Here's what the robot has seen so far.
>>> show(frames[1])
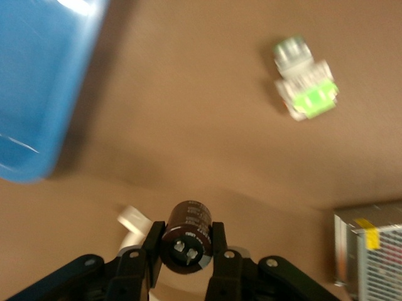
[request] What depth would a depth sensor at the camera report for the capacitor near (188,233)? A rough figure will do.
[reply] 135 millimeters
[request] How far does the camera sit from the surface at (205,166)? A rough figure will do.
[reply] 245 millimeters
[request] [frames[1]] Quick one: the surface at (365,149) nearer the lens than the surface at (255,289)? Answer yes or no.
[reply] No
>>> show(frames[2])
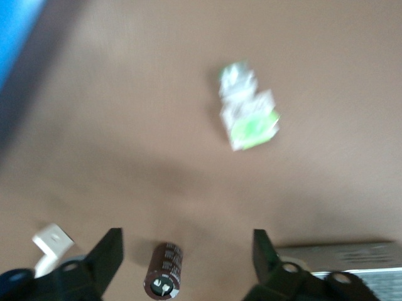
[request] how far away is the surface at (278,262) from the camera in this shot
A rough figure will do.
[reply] 115 millimeters
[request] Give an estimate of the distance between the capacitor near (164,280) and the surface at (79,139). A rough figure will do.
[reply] 141 millimeters
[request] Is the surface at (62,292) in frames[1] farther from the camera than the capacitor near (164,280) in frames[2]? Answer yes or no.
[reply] No
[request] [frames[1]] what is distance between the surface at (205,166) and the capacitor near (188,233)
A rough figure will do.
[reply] 115 millimeters
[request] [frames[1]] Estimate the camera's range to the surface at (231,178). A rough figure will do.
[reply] 248 millimeters
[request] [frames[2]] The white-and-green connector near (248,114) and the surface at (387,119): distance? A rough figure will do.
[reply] 137 millimeters
